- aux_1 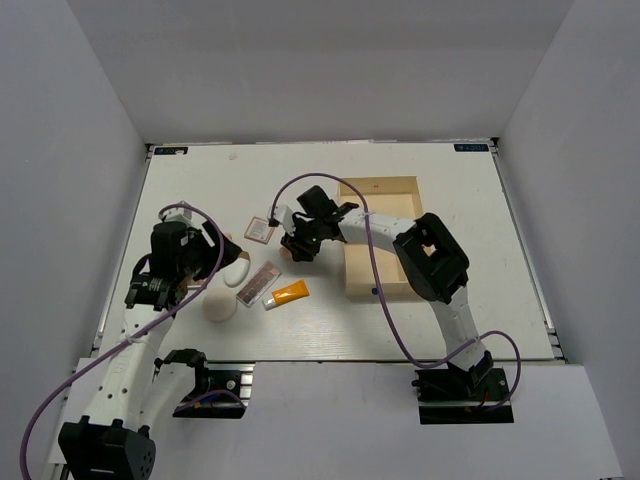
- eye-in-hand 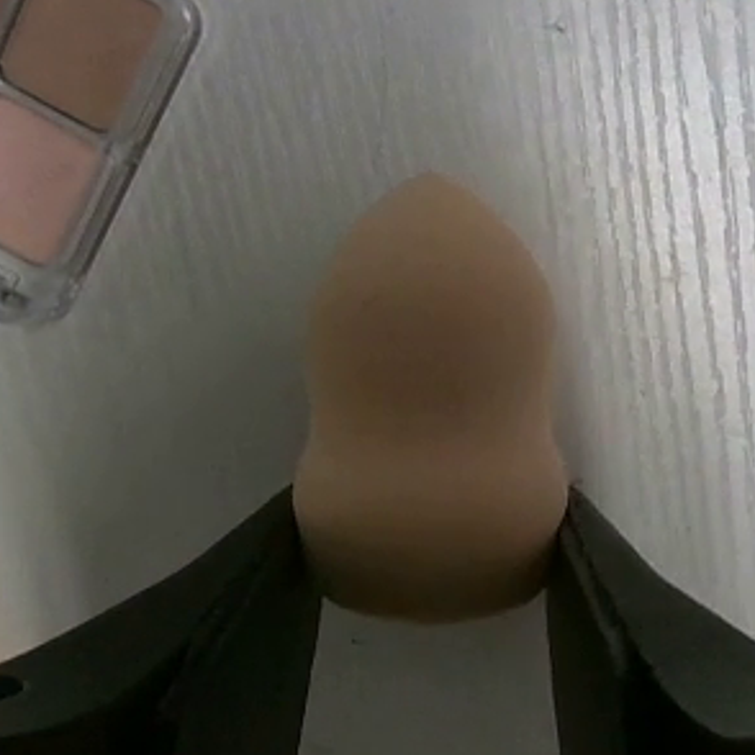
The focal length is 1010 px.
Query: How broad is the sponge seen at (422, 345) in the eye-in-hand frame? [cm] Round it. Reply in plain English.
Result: That'd be about 3 cm.
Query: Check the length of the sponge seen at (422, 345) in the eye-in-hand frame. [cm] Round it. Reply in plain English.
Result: Somewhere around 6 cm.
